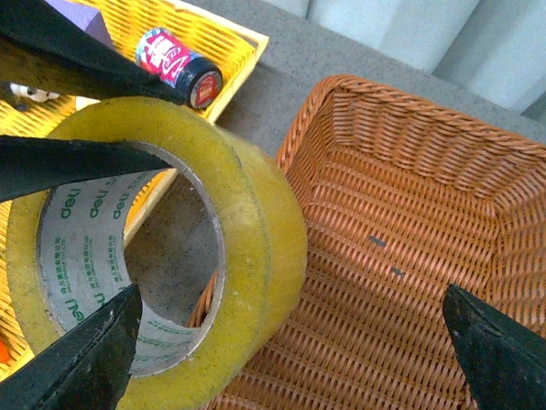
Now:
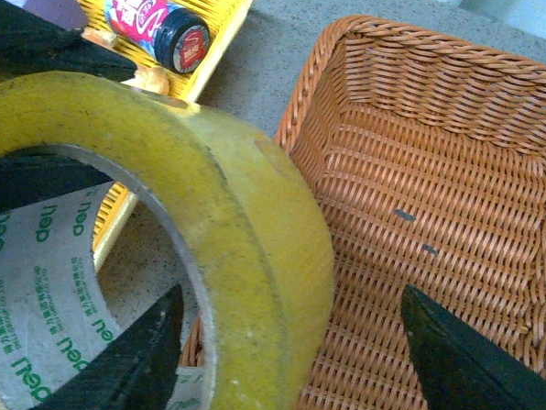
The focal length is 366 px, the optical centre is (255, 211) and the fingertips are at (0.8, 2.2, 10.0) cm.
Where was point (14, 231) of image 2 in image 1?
[78, 205]
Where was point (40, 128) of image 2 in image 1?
[123, 130]
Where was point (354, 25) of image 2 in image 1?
[341, 82]
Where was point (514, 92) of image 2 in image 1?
[469, 145]
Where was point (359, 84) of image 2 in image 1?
[344, 130]
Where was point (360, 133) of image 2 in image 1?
[343, 170]
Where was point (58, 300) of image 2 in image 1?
[97, 265]
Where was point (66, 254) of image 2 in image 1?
[106, 231]
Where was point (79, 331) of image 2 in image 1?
[109, 291]
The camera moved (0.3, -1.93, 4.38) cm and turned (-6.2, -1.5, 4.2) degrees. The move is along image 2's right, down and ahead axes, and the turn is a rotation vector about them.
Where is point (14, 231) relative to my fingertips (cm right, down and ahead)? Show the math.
Same point in image 1: (78, 205)
Lens distortion: small
With the camera's turn undone = (78, 205) rotated by (6.2, 1.5, -4.2) degrees = (87, 178)
Parallax in x = 87 - 14 = 73 px
Pixels from centre = 87 - 255 = -168 px
Depth = (focal length * move right - pixels from centre * move ahead) / parallax = (366 * 0.3 - (-168) * 4.38) / 73 = (109.8 - (-735.84)) / 73 = 845.64 / 73 = 11.6 cm
Right of the camera: about -7.8 cm
Down from the camera: about 0.6 cm
From the fingertips = (right, down, depth) - fingertips = (-7.8, 0.6, 11.6) - (0.8, 2.2, 10.0) = (-8.6, -1.6, 1.6) cm
Would the fingertips close on that exact spot? no
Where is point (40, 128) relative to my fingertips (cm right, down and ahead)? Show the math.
Same point in image 1: (123, 130)
Lens distortion: small
With the camera's turn undone = (123, 130) rotated by (6.2, 1.5, -4.2) degrees = (123, 98)
Parallax in x = 123 - 40 = 83 px
Pixels from centre = 123 - 255 = -132 px
Depth = (focal length * move right - pixels from centre * move ahead) / parallax = (366 * 0.3 - (-132) * 4.38) / 83 = (109.8 - (-578.16)) / 83 = 687.96 / 83 = 8.3 cm
Right of the camera = (x - centre x) * depth / focal length = (40 - 255) * 8.3 / 366 = -4.9 cm
Down from the camera = (y - centre y) * depth / focal length = (128 - 211) * 8.3 / 366 = -1.9 cm
From the fingertips = (right, down, depth) - fingertips = (-4.9, -1.9, 8.3) - (0.8, 2.2, 10.0) = (-5.7, -4.1, -1.7) cm
Would the fingertips close on that exact spot? no
